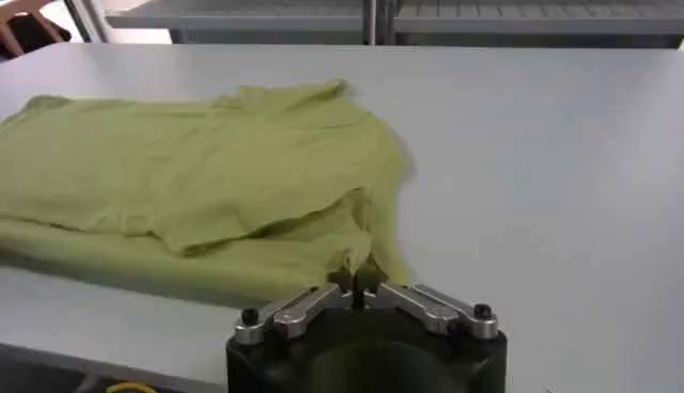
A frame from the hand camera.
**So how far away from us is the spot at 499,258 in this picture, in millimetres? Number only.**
257

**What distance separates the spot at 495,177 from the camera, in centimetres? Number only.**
32.6

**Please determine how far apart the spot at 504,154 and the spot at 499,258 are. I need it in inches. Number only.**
5.4

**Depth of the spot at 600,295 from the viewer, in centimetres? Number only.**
23.1

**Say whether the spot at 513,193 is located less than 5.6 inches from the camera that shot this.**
No

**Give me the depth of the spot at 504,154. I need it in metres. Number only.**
0.351

